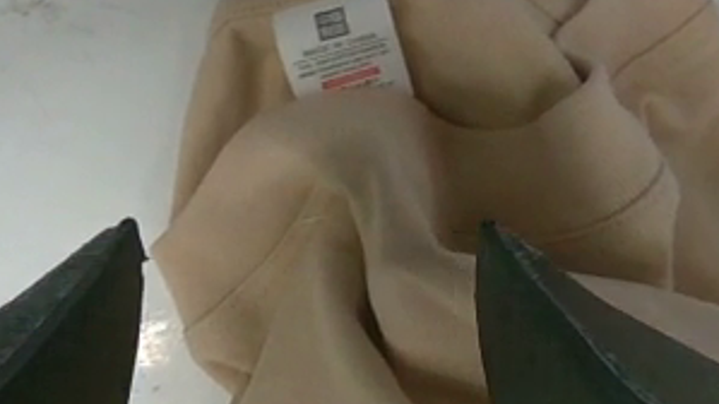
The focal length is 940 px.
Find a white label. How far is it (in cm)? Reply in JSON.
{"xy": [340, 44], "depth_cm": 19.4}
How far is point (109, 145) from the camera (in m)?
0.223
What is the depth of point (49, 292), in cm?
11.7
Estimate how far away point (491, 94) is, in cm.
19.6
